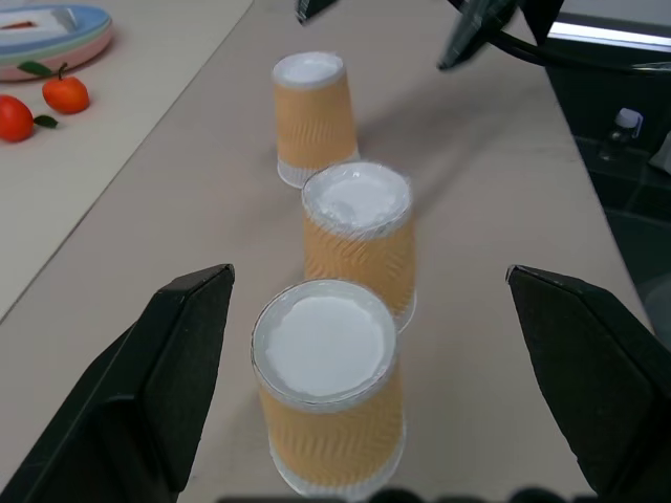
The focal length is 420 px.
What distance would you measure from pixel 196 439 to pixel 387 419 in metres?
0.094

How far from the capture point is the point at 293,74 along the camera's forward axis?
0.921 feet

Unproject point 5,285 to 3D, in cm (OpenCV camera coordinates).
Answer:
(-23.1, 2.3, 28.4)

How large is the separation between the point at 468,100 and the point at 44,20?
0.542 m

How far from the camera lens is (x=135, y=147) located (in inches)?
15.27

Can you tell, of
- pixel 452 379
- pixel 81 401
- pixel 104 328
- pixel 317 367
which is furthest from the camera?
pixel 104 328

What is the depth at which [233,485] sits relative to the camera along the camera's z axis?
188mm

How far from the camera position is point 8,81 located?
19.59 inches

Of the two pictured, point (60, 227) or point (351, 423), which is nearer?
point (351, 423)

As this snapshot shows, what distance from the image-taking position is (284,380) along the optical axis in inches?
5.30

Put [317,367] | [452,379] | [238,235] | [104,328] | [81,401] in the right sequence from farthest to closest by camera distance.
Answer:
[238,235] > [104,328] > [452,379] > [317,367] > [81,401]

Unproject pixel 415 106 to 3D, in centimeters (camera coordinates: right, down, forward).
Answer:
(7.7, -14.4, 40.4)

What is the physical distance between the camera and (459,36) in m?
0.151

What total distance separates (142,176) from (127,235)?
73 mm

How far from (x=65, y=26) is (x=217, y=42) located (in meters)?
0.188

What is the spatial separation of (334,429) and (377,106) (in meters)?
0.339

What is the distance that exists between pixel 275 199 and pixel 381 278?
148 millimetres

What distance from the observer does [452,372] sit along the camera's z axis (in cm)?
21.9

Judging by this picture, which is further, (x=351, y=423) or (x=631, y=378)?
(x=351, y=423)

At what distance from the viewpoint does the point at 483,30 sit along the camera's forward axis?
0.150m

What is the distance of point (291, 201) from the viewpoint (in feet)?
1.048

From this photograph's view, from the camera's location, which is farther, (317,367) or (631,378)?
(317,367)

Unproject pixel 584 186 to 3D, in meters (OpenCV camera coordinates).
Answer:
(0.191, -0.052, 0.316)
